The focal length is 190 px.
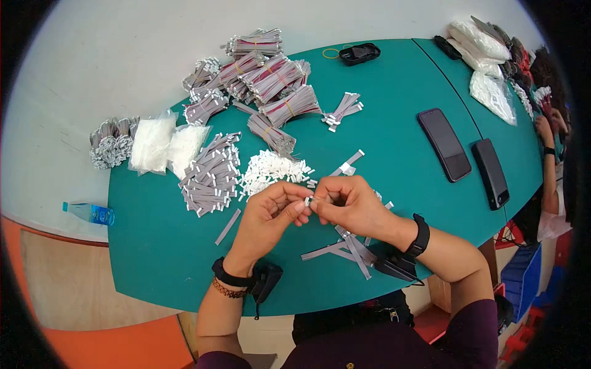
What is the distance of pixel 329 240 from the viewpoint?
0.305 metres

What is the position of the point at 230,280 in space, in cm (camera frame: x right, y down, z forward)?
(-8.6, 15.0, 24.3)

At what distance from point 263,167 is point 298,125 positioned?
0.110 metres

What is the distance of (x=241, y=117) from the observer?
16.44 inches

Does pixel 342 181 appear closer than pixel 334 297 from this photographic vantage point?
Yes

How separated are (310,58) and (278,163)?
12.28 inches

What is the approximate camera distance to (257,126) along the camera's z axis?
35.8 cm

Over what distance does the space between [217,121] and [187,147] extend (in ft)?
0.331

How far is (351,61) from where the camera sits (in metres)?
0.384

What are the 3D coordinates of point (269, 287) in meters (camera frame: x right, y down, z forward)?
(-0.031, 0.174, 0.268)

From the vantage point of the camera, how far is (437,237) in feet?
0.653

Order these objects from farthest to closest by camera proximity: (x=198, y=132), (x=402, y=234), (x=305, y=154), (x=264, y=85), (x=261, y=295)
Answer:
(x=198, y=132), (x=305, y=154), (x=264, y=85), (x=261, y=295), (x=402, y=234)

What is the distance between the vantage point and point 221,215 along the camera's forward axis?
0.360 meters

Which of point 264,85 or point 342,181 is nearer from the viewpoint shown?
point 342,181

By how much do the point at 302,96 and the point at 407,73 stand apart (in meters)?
0.302

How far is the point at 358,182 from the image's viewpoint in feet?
0.739

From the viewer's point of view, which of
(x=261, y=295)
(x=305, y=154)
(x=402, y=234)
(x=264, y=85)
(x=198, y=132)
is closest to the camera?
(x=402, y=234)

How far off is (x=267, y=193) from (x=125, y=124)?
61.2 centimetres

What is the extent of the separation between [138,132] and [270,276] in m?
0.502

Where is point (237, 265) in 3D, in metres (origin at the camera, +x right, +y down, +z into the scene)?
(-0.069, 0.117, 0.231)

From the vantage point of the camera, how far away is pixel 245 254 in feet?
0.745

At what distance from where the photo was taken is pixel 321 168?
34.3 cm
